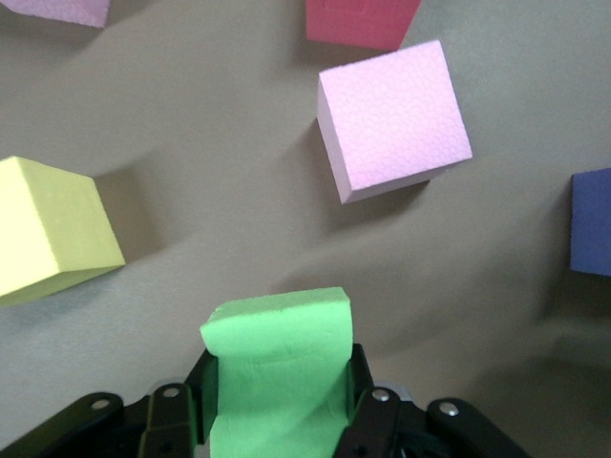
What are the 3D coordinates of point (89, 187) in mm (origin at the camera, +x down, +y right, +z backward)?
(-29, -136, -229)

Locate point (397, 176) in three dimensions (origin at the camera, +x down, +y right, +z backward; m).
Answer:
(-0.027, 0.042, -0.175)

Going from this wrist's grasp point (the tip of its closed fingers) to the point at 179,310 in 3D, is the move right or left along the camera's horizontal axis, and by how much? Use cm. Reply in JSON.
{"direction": "left", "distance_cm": 7.1}

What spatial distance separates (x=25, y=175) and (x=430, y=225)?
0.223 metres

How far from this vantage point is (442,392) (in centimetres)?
23.4

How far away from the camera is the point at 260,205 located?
0.775 feet

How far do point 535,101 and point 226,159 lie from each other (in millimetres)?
202

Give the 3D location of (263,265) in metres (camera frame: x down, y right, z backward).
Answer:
(0.021, -0.029, -0.236)

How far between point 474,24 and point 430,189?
0.112 m

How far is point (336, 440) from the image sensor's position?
0.448 feet

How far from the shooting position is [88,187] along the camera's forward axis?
0.227m

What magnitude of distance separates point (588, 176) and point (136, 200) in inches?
11.17

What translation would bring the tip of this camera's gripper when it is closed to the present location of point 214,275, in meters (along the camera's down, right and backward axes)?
(-0.036, -0.049, -0.071)

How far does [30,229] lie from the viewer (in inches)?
6.77

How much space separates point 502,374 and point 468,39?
217mm

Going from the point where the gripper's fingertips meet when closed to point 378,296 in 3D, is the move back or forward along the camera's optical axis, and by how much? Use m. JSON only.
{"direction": "forward", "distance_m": 0.071}

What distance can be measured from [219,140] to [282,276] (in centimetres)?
9.6

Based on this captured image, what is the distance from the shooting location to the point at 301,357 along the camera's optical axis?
0.137 m

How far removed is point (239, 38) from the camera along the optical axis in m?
0.238

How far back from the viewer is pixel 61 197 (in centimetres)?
19.6

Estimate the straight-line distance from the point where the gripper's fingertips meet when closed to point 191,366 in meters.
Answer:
0.098

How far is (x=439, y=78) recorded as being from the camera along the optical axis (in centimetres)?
17.5
